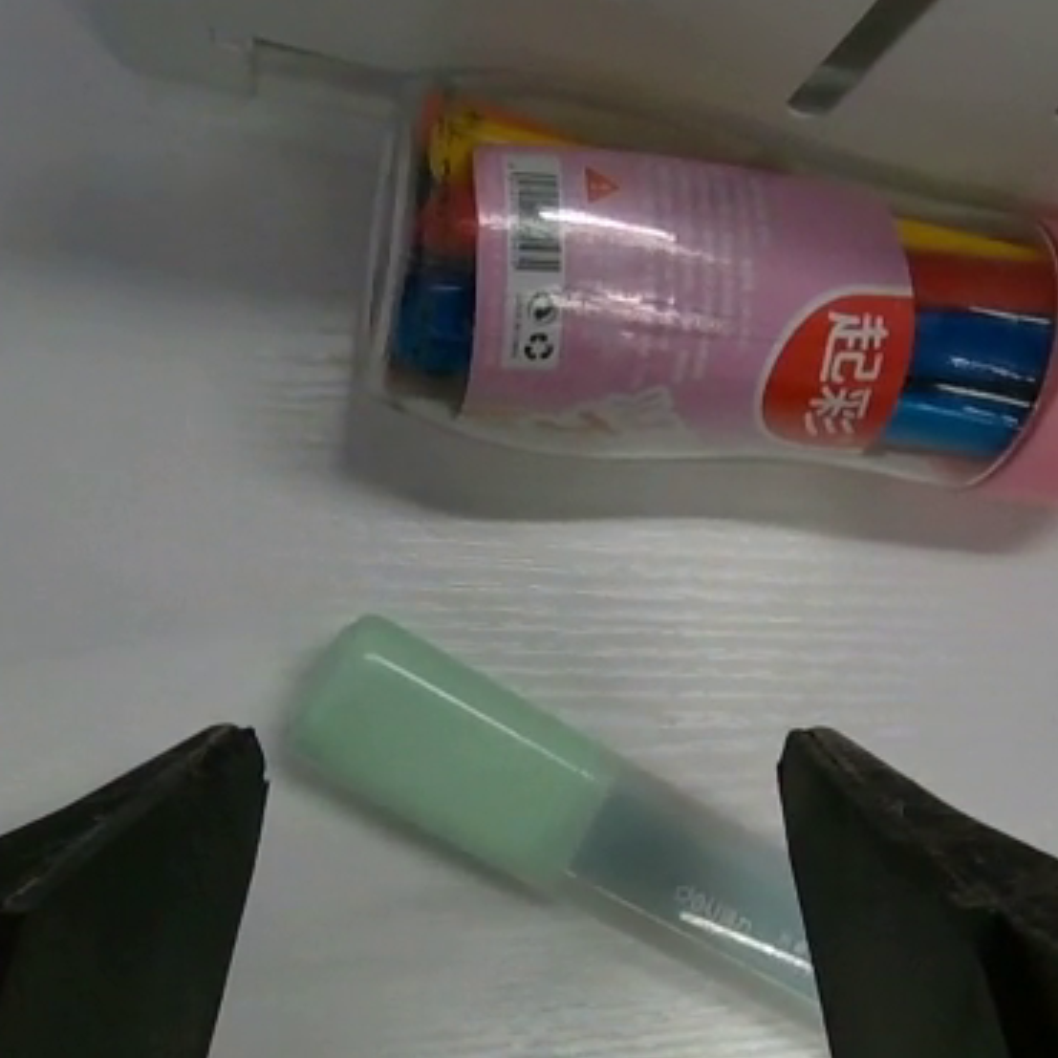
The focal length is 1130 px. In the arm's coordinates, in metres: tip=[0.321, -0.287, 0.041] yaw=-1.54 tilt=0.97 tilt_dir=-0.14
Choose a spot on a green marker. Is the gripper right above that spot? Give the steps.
Green marker: pixel (397, 723)
Going straight down, the gripper lands at: (500, 745)
Offset right in the picture ≈ -0.015 m
Offset up in the picture ≈ 0.003 m
Picture right, in the arm's axes = (cos(yaw), sin(yaw)) = (cos(-1.54), sin(-1.54)) = (0.031, -1.000)
Picture up, in the arm's axes = (-sin(yaw), cos(yaw)) = (1.000, 0.031)
Move = offset right * picture right + offset up * picture up = -0.015 * (0.031, -1.000) + 0.003 * (1.000, 0.031) = (0.003, 0.015) m
New position = tip + move = (0.321, -0.287) + (0.003, 0.015) = (0.324, -0.272) m
Distance to move = sqrt(0.003^2 + 0.015^2) = 0.015 m
Lined up (within 0.02 m)? 0.015 < 0.02, so yes
